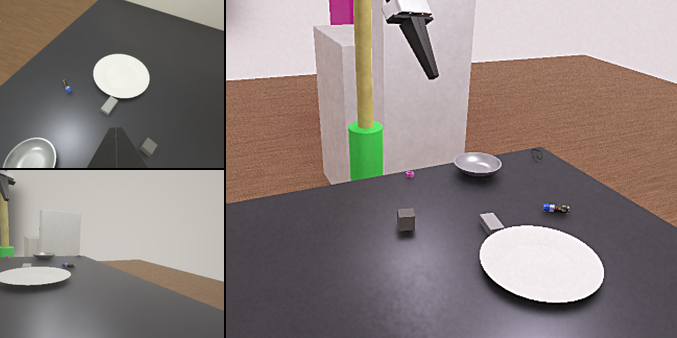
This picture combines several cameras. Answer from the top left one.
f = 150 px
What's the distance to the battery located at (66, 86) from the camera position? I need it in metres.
0.463

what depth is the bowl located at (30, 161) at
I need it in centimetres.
34.8

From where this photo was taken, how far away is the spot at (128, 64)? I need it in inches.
21.8

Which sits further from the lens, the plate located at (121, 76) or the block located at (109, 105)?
plate

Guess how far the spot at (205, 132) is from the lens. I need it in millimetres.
428

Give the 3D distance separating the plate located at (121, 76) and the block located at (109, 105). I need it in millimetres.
132

